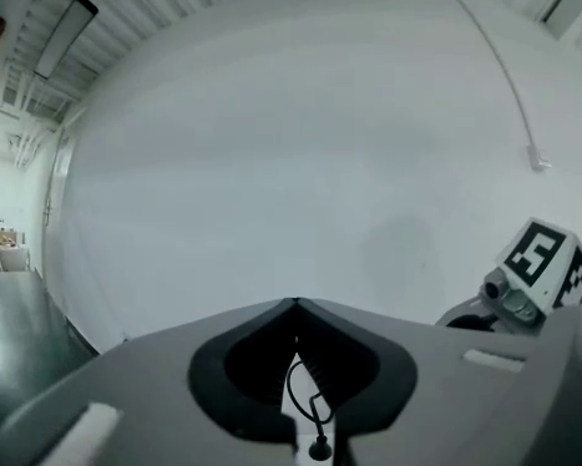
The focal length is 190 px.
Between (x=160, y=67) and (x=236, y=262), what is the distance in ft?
4.275

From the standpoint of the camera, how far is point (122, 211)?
79.1 cm

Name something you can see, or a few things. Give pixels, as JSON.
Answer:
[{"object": "plug", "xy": [319, 451]}]

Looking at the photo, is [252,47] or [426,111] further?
[252,47]

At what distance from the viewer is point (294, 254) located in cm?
55.4

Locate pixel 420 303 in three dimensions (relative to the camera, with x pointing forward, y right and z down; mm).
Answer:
(458, 359, 208)

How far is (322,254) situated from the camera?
0.533 m

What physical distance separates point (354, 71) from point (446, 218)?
57.8cm

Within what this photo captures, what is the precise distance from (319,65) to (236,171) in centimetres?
50.7

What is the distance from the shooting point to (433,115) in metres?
0.435

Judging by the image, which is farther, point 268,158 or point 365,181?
point 268,158

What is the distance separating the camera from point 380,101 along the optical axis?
1.565 feet

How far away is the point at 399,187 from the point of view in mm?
475

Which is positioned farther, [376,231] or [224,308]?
[224,308]

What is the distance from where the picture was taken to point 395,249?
1.576 ft

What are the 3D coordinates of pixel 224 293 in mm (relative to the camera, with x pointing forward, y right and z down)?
(620, -223, 209)

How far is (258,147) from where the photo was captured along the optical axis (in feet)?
1.923

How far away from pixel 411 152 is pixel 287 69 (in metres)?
0.554
